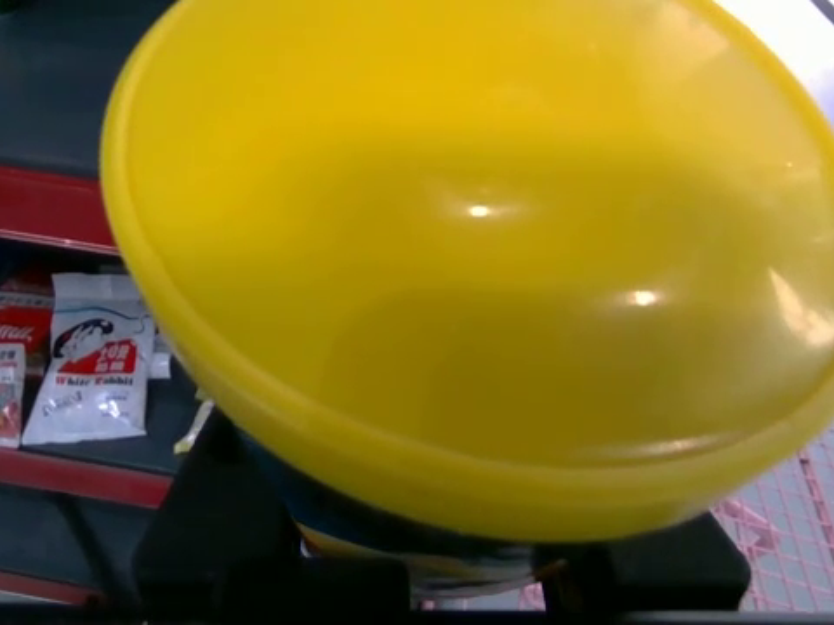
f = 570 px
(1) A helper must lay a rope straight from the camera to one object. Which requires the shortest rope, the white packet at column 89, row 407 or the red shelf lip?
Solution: the red shelf lip
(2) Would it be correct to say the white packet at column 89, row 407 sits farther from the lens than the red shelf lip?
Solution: yes
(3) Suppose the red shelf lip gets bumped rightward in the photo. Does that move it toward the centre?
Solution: yes
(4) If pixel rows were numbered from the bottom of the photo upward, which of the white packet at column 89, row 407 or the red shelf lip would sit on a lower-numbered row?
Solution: the white packet
